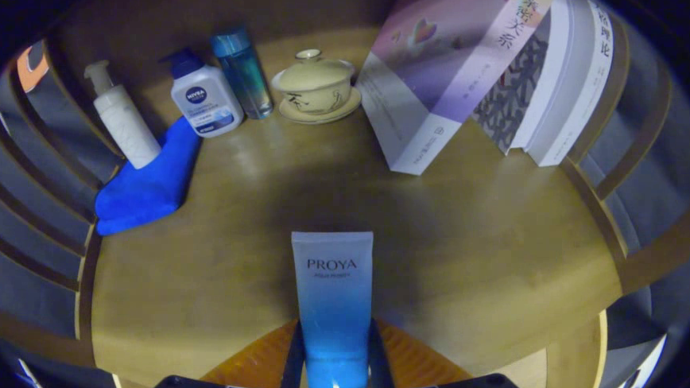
Input: How far away does the blue tube sit from the point where this was shot, in centimeters? Answer in JSON.
Output: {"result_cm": 10.8}
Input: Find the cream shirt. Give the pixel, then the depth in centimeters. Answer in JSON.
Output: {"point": null, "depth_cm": null}
Input: The surface at (176, 335) vs the surface at (147, 137), which is nearer the lens? Answer in JSON.
Output: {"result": "surface at (176, 335)"}
Input: How far away does the wooden countertop at (476, 250) sit from the point where this was shot, in centimeters? Answer in JSON.
Output: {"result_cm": 15.8}
Input: Need depth of the books at (460, 60) from the camera. (Unit: centimeters) Answer in JSON.
Output: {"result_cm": 12.1}
